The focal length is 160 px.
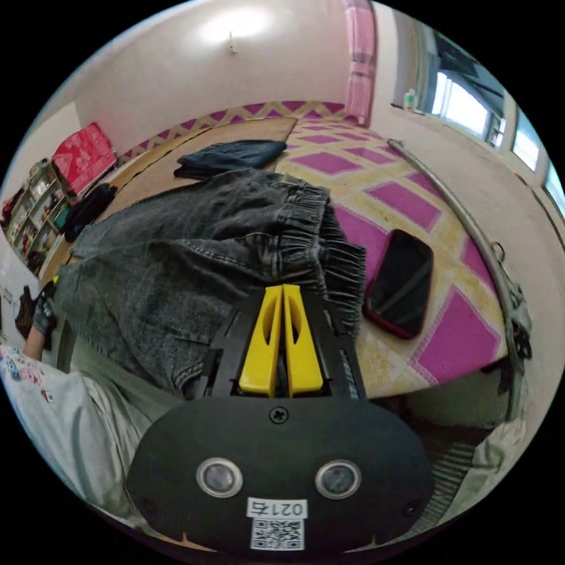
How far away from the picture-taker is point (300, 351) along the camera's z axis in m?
0.073

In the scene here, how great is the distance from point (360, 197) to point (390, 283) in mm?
211

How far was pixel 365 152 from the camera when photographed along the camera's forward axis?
456 mm

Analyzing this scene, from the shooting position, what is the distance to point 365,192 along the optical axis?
0.300 metres

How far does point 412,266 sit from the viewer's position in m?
0.191

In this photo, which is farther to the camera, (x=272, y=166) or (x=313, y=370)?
(x=272, y=166)

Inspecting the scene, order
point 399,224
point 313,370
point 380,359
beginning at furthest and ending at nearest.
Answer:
1. point 399,224
2. point 380,359
3. point 313,370

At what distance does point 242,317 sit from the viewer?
0.088m

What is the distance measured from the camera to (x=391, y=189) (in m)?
0.316

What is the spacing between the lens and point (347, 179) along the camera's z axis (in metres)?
0.332

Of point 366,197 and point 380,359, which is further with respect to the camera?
point 366,197

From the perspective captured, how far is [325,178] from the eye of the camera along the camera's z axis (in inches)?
13.12

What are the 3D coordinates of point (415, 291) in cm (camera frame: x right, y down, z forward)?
(17.0, 0.6, 17.3)

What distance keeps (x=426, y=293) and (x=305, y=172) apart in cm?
36.9

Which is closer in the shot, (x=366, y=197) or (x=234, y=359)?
(x=234, y=359)

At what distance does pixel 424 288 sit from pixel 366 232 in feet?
0.401

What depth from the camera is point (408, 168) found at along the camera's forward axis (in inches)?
16.19

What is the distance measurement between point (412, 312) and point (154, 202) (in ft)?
1.986

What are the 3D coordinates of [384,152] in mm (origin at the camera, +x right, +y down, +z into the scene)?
(433, -571, 484)

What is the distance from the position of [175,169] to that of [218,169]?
35.6cm

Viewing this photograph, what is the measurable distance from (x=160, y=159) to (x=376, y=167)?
1190 millimetres

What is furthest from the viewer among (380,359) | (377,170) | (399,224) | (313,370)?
(377,170)

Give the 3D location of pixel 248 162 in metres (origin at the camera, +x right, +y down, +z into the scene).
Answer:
(-0.084, -0.303, 0.333)
